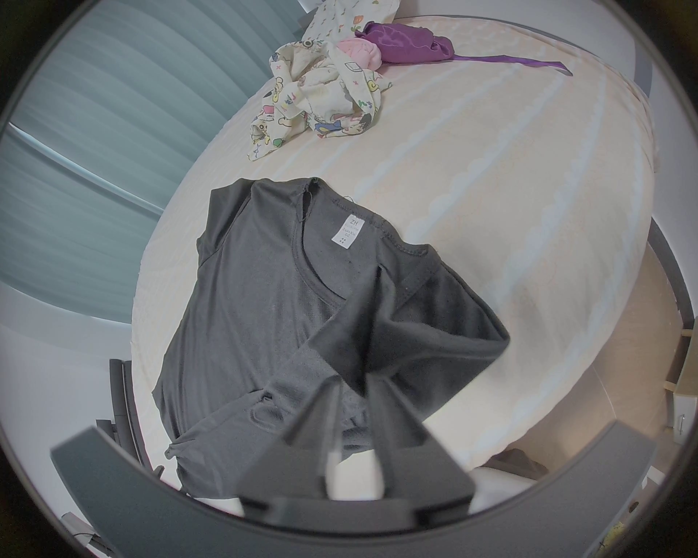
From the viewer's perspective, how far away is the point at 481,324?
10.6cm

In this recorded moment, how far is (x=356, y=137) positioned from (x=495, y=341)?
0.26m

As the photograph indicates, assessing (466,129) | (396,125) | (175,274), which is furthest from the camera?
(175,274)

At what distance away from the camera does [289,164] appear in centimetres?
25.4

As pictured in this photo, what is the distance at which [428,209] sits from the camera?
0.480 ft

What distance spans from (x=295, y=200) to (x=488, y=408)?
10.20 inches

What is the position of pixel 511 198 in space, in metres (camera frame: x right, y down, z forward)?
(0.132, -0.066, 0.116)

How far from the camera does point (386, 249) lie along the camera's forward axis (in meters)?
0.14

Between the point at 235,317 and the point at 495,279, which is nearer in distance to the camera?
the point at 495,279

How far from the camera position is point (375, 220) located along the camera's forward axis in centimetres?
15.7

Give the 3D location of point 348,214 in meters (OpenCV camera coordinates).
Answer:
(0.000, -0.063, 0.177)

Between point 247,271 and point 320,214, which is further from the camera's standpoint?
point 247,271

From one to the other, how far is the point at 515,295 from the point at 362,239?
126mm

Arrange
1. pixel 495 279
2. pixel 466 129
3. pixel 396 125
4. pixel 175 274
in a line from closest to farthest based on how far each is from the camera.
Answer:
pixel 495 279 → pixel 466 129 → pixel 396 125 → pixel 175 274

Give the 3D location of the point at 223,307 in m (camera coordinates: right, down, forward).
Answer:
(-0.168, 0.038, 0.223)

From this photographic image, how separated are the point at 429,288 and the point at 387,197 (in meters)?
0.10

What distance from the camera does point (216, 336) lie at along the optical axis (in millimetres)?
218

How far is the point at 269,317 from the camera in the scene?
0.607 ft

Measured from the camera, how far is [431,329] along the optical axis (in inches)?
4.24

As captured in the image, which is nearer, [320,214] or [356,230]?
[356,230]

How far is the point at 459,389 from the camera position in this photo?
9.9 cm

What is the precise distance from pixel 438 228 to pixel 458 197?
0.113 ft

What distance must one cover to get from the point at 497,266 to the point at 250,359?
0.24 meters
